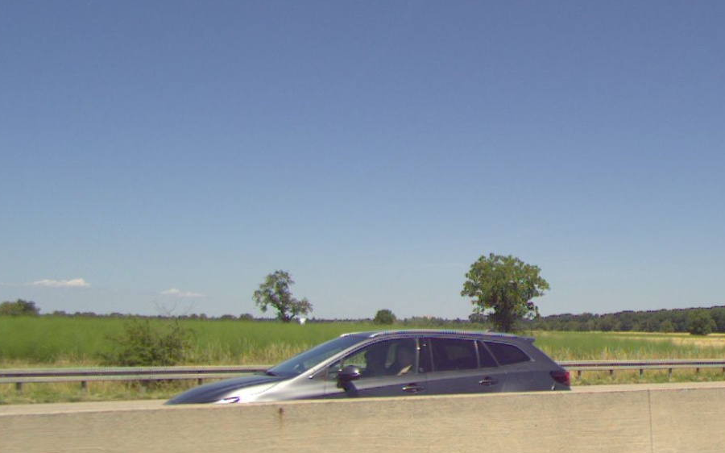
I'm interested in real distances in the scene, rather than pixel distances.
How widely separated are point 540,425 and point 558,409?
22 cm

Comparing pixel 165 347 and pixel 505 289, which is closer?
pixel 165 347

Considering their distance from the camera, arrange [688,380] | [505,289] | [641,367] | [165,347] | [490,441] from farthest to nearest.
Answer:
1. [505,289]
2. [165,347]
3. [641,367]
4. [688,380]
5. [490,441]

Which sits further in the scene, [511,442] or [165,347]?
[165,347]

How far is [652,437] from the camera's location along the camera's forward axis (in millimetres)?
5977

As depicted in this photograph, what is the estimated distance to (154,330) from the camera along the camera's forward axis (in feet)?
88.7

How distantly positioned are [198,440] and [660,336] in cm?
4728

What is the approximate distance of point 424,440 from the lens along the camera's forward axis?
17.6 feet

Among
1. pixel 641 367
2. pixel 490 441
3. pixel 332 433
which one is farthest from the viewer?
pixel 641 367

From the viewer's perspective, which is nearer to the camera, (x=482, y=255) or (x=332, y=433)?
(x=332, y=433)

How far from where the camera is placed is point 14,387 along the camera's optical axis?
23.2 m

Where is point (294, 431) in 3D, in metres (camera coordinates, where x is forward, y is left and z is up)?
(5.06, 0.41, -1.24)

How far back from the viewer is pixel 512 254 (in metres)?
71.3

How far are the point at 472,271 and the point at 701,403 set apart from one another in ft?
204

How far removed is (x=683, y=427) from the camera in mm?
6111

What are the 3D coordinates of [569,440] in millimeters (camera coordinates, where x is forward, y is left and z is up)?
(5708, -1552, -1540)

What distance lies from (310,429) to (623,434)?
2.52 m

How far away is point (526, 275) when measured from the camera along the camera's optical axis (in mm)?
69719

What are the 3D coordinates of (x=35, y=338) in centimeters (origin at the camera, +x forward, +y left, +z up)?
(2943, 1095, -377)

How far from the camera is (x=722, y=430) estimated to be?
20.6 ft

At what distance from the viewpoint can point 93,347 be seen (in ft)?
98.9

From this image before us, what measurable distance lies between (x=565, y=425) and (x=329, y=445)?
1.84m

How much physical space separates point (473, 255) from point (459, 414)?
6734 centimetres
